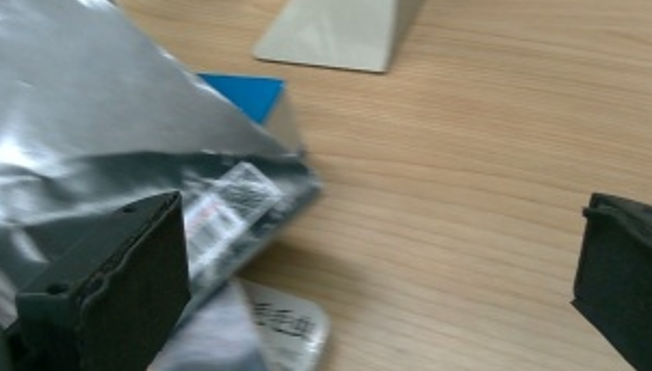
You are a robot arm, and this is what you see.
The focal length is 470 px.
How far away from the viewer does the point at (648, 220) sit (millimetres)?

74 mm.

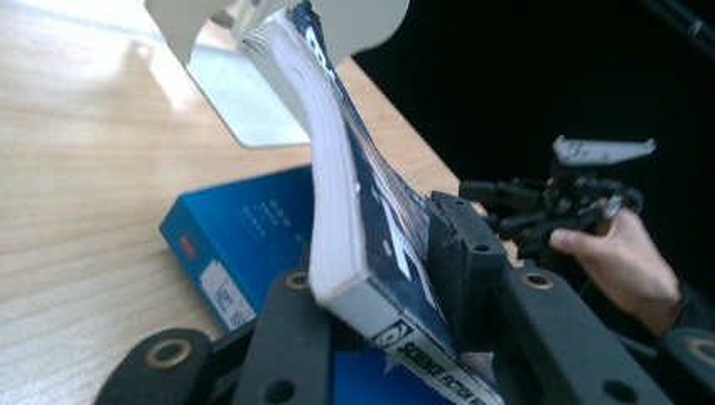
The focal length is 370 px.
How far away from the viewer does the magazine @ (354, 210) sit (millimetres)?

73 mm.

